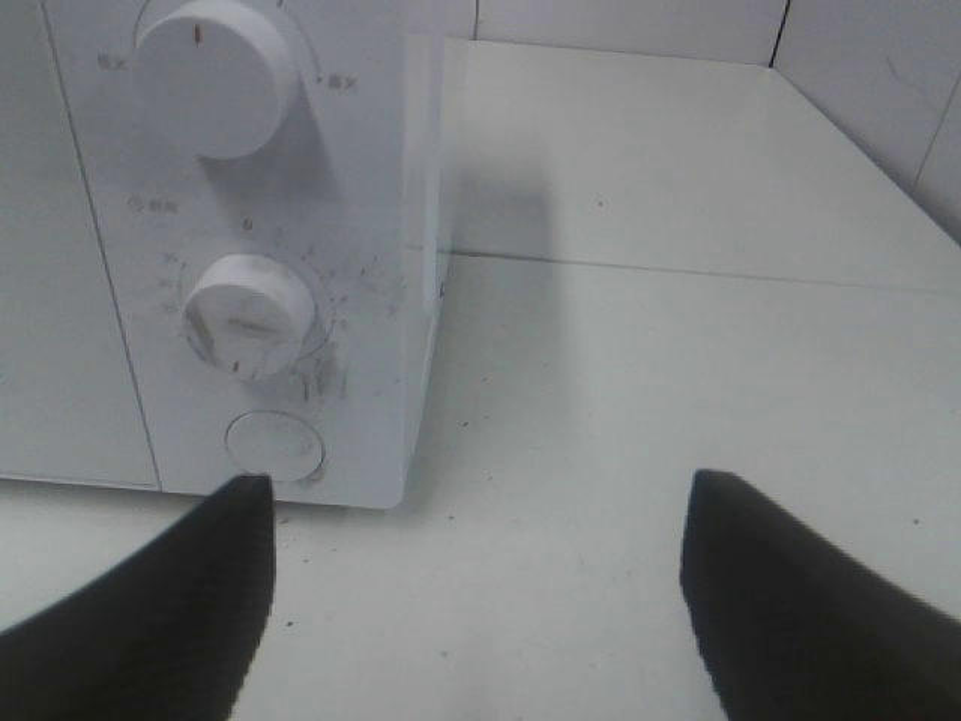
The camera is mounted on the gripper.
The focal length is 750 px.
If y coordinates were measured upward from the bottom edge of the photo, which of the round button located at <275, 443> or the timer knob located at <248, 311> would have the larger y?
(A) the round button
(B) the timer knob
B
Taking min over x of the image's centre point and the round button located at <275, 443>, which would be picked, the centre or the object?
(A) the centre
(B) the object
B
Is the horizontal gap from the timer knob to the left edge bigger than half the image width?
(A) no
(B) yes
A
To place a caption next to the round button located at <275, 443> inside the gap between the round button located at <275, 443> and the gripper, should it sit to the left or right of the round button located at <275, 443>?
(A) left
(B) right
B
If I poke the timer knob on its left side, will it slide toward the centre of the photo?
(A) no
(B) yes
B
